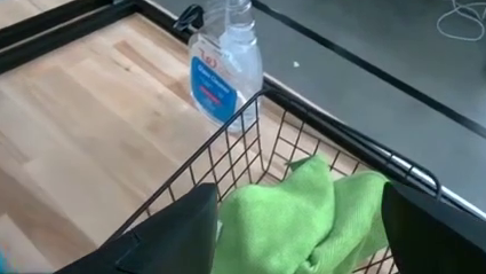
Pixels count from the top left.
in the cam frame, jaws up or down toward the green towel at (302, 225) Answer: down
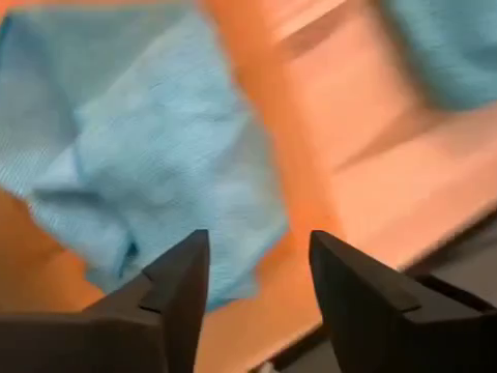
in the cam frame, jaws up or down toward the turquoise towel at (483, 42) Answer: up
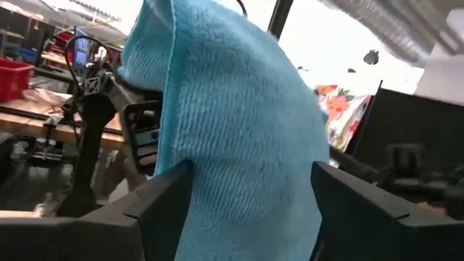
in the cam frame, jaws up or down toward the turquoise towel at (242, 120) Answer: up
